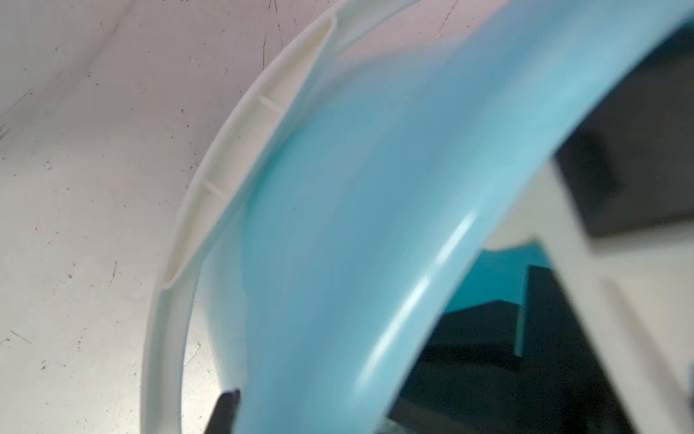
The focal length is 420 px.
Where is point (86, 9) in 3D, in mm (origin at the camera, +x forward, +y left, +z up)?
(215, 150, 112)

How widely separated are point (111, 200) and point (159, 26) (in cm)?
10.2

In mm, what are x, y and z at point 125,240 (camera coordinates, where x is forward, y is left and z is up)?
(231, 129, -13)

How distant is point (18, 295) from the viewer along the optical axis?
0.682 feet

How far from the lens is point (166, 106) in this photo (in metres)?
0.237

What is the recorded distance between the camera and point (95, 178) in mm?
222

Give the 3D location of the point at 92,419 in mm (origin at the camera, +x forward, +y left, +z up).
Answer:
(228, 144, -106)

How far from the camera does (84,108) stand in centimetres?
21.7

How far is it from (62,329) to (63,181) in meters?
0.078

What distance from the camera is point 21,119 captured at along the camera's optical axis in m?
0.203

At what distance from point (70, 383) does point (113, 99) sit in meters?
0.152

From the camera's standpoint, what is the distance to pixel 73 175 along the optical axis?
0.217m

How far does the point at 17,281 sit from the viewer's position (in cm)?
20.8

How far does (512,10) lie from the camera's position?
0.068m

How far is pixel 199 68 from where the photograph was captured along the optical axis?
0.804 feet
